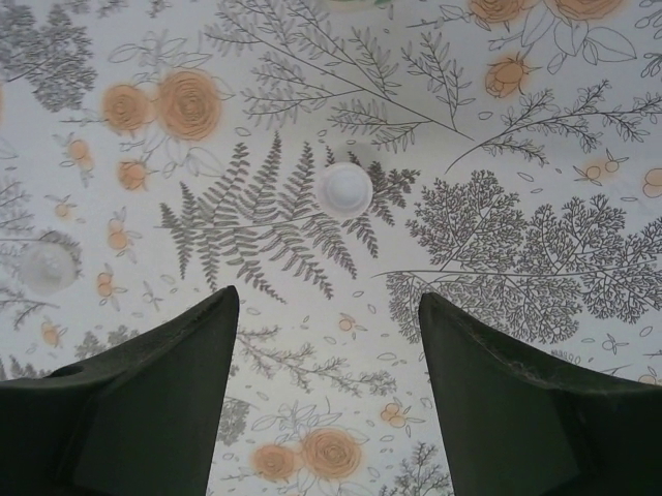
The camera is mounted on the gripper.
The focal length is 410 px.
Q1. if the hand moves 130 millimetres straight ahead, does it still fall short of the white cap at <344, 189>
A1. no

